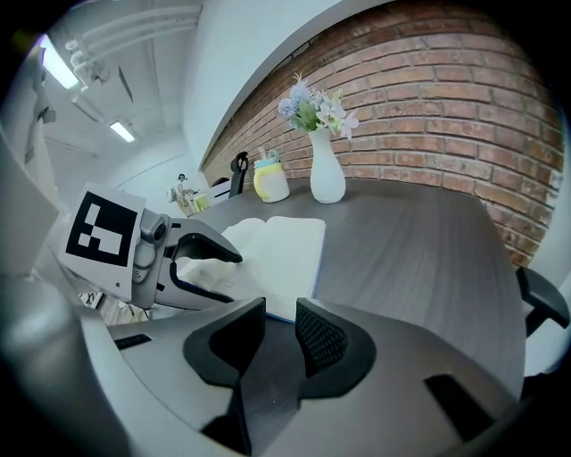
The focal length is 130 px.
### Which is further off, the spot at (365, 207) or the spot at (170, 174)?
the spot at (170, 174)

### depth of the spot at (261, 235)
~29.2 centimetres

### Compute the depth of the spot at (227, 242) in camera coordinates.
~19.3 centimetres

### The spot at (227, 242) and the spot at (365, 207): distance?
~32.5 centimetres

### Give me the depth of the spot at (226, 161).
~172.3 centimetres

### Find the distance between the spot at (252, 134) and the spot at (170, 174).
~397.2 centimetres

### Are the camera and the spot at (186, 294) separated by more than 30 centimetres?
nope

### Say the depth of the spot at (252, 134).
~96.9 centimetres

